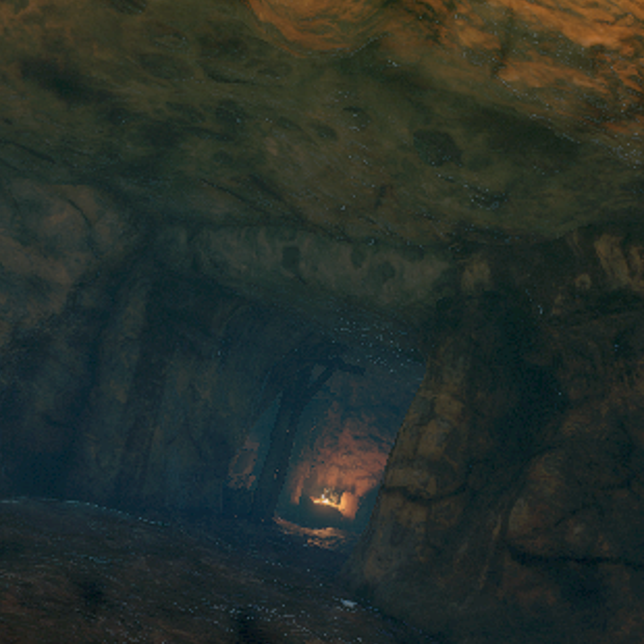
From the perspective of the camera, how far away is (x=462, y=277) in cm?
960

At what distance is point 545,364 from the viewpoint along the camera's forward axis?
30.5 feet

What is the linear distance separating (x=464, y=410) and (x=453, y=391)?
30 cm

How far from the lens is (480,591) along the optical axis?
8154mm

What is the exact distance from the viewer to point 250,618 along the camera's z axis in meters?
6.54

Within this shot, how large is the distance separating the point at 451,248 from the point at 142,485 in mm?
7037

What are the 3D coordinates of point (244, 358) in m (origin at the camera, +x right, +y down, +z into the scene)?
(-1.68, 0.88, 14.70)

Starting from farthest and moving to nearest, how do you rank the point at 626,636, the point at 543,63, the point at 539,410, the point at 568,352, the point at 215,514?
the point at 215,514
the point at 539,410
the point at 568,352
the point at 626,636
the point at 543,63

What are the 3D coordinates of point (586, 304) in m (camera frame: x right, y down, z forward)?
(3.21, -0.17, 8.09)

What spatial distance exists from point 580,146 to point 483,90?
3.61ft

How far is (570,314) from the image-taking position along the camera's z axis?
831 cm

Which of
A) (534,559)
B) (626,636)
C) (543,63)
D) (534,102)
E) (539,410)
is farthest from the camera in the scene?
(539,410)

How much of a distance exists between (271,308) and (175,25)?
8.08m

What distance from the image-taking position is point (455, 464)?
8948 millimetres

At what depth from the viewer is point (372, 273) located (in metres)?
10.5

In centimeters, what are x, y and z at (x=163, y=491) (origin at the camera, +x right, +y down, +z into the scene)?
(-302, 328, 1241)

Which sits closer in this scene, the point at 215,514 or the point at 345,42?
the point at 345,42

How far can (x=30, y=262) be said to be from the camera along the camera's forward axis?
453 inches

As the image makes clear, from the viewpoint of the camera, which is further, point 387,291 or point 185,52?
point 387,291

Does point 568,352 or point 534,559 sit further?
point 568,352

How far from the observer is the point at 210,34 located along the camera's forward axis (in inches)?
237

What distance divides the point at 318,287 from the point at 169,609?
636cm

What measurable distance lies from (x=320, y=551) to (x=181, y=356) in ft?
15.2
